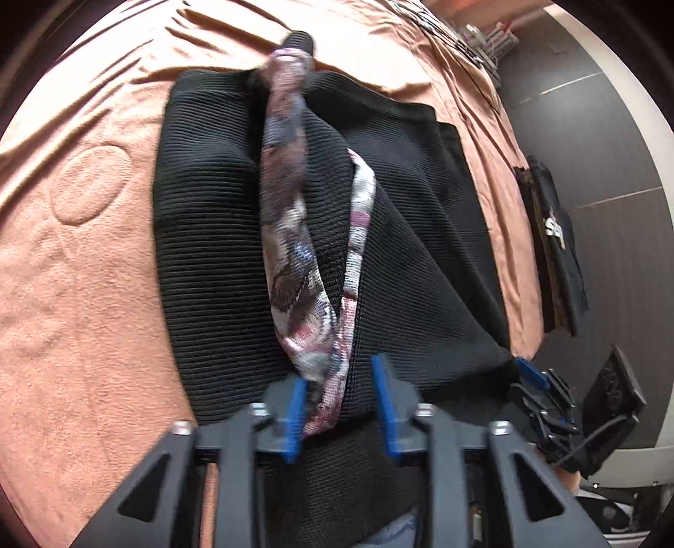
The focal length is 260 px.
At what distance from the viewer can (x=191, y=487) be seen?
1.87 inches

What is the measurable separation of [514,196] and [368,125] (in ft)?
1.219

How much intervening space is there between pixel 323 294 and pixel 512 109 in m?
1.816

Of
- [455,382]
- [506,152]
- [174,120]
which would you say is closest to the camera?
[174,120]

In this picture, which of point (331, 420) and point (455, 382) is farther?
point (455, 382)

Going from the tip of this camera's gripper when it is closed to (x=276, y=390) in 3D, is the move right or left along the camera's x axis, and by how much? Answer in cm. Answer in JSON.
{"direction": "left", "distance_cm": 2.4}

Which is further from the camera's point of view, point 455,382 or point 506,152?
point 506,152

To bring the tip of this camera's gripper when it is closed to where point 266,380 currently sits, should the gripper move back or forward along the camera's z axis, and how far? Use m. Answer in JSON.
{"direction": "back", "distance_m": 0.023}

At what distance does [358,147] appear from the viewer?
15.2cm

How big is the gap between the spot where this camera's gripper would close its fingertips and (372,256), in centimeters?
5.7

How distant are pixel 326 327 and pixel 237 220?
6.2cm

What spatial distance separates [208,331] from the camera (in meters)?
0.099

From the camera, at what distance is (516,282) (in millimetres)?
300

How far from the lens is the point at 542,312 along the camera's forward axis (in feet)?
1.318

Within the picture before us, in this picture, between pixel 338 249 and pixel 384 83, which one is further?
pixel 384 83

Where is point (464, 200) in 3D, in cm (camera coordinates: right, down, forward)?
(12.3, -9.0, 21.9)

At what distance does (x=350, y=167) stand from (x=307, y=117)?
0.121 feet

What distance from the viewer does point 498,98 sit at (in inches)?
17.30

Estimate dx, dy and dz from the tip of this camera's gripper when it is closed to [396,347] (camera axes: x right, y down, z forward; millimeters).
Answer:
(33, -5, 9)

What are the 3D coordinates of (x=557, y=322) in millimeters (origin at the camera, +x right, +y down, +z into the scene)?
(430, 58, 369)

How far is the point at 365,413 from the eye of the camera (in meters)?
0.127

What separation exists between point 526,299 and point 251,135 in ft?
1.393

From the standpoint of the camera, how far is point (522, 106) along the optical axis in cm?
95.2

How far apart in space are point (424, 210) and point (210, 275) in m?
0.143

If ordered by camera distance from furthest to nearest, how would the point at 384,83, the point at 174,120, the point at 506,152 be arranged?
the point at 506,152
the point at 384,83
the point at 174,120

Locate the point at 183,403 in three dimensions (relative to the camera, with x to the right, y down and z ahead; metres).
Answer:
(-0.076, 0.054, 0.103)

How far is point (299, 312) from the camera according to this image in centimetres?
10.9
